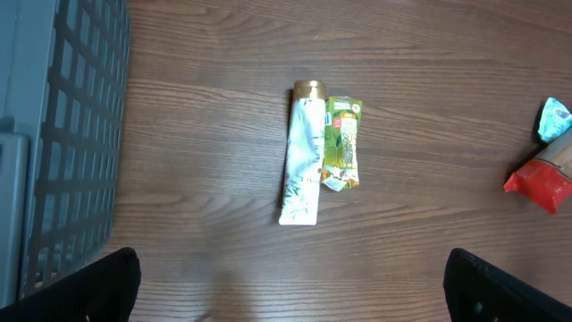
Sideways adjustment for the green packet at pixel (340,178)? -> 77mm right.
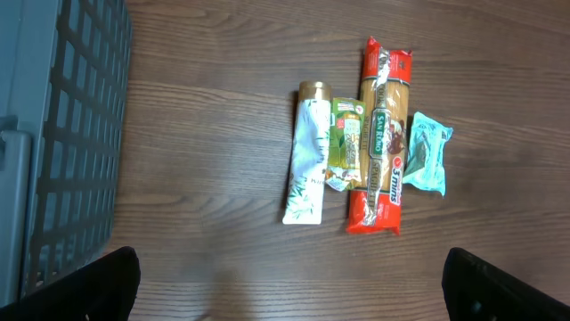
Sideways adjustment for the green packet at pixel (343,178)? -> 84mm right.
